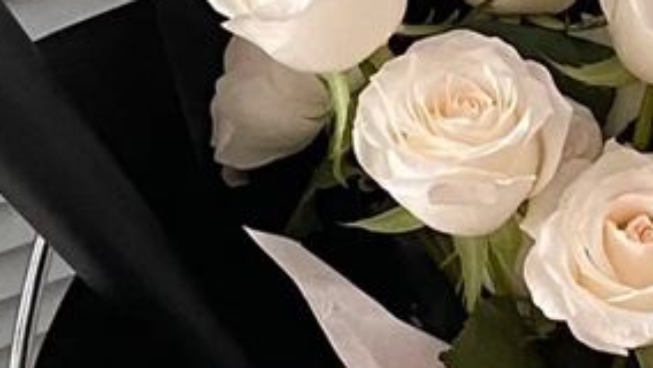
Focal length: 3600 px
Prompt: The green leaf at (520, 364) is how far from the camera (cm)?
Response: Estimated at 99.7 cm.

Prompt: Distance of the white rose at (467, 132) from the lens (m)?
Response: Approximately 0.941 m.

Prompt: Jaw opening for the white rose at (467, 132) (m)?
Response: Around 0.064 m, I'd say.

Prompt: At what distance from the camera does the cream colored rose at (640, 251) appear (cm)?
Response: The depth is 93.6 cm.

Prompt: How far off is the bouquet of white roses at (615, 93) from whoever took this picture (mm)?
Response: The depth is 1026 mm.

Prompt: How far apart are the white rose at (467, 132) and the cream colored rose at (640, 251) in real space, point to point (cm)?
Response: Approximately 5.5 cm.

